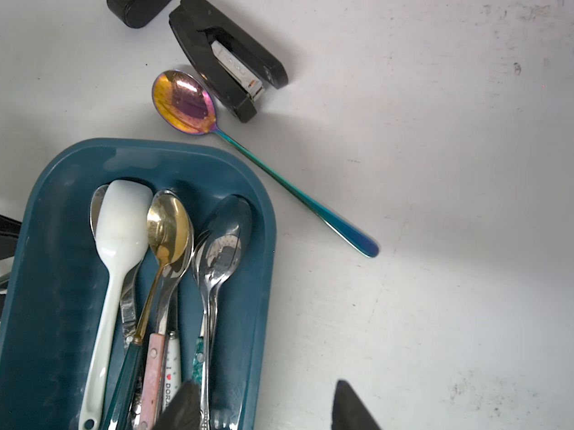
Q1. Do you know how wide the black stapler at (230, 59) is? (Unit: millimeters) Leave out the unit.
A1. 45

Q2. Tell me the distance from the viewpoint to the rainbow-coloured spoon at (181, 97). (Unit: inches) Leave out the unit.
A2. 9.3

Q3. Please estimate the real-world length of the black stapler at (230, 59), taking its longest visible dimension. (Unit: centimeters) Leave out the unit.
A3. 9.4

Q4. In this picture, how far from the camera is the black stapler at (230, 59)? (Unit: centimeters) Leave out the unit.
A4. 22.9

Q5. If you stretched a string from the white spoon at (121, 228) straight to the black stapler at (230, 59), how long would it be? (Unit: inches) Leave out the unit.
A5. 5.6

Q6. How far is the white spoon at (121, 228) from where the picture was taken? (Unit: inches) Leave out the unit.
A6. 9.0

